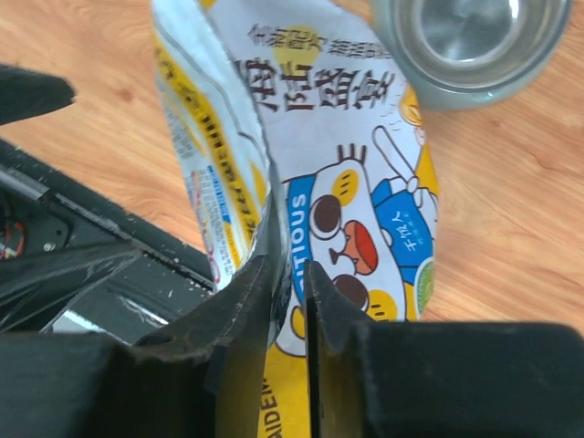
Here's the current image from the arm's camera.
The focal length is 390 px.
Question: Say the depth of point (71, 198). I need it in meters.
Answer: 0.464 meters

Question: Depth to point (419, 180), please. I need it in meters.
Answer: 0.268 meters

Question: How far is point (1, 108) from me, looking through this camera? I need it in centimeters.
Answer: 17.8 centimeters

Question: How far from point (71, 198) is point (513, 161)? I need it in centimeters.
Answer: 48.0 centimeters

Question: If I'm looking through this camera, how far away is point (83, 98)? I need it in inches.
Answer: 16.9 inches

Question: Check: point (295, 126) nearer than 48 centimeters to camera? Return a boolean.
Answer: true

